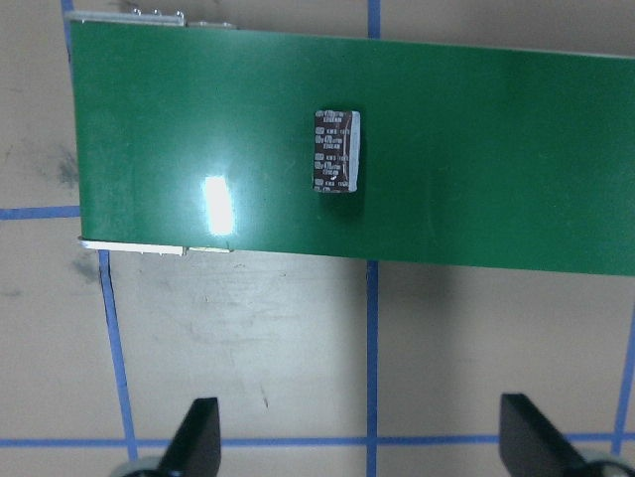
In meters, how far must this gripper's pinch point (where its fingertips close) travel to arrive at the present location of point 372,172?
0.194

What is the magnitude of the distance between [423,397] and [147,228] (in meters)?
0.295

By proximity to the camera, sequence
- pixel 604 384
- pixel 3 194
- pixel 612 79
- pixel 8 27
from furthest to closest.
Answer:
pixel 604 384
pixel 3 194
pixel 8 27
pixel 612 79

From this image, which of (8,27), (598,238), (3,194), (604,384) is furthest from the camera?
(604,384)

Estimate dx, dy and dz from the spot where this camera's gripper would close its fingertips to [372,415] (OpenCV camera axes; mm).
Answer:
(37, 114, 286)

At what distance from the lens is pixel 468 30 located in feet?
1.187

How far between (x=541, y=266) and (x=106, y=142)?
0.321 m

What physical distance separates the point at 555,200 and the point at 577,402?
0.232 m

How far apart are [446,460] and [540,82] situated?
14.14 inches

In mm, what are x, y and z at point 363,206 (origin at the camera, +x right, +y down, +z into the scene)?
(30, -22, 326)

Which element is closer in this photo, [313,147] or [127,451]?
[313,147]

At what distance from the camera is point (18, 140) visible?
390mm

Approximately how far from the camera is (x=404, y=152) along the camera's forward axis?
319mm

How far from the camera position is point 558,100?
31.0 centimetres

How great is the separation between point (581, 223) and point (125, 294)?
15.08 inches

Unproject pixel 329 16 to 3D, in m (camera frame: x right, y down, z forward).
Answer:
(0.006, -0.174, 0.362)

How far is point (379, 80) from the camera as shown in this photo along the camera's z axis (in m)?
0.309

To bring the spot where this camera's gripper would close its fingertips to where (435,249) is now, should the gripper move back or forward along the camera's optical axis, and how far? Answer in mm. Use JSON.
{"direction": "forward", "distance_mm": 171}

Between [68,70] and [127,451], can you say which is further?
[127,451]

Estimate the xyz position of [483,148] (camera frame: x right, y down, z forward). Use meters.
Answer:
(0.112, -0.062, 0.317)

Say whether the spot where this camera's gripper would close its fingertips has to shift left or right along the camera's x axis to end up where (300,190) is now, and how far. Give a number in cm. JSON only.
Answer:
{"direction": "left", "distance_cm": 2.7}

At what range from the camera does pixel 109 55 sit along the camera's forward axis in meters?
0.304

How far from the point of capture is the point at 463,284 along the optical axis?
0.413 metres

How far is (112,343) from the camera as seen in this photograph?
43.3 cm

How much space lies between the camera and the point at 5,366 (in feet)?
1.446

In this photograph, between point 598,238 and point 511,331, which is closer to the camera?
point 598,238

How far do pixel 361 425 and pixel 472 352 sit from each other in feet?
0.425
